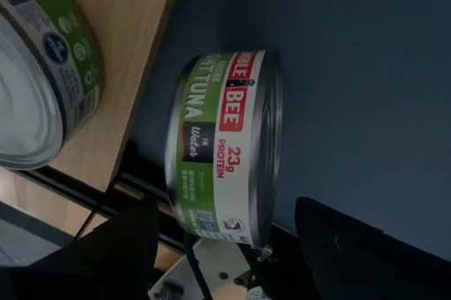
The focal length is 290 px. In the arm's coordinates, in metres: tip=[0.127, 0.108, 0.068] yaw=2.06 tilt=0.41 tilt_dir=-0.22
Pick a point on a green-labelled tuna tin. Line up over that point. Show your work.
Green-labelled tuna tin: pixel (222, 141)
Spot straight below the gripper: (233, 211)
Offset right in the image ~ -0.006 m
Offset up in the image ~ 0.028 m
Image right, in the arm's axes = (cos(yaw), sin(yaw)) = (cos(2.06), sin(2.06)) = (-0.470, 0.883)
Image up, in the arm's axes = (-sin(yaw), cos(yaw)) = (-0.883, -0.470)
Move = offset right * image right + offset up * image up = -0.006 * (-0.470, 0.883) + 0.028 * (-0.883, -0.470) = (-0.022, -0.018) m
Goal = tip + move = (0.127, 0.108) + (-0.022, -0.018) = (0.105, 0.090) m
Length of the move = sqrt((-0.022)**2 + (-0.018)**2) = 0.028 m
Lined up to begin with (within 0.02 m)? 0.028 >= 0.02, so no
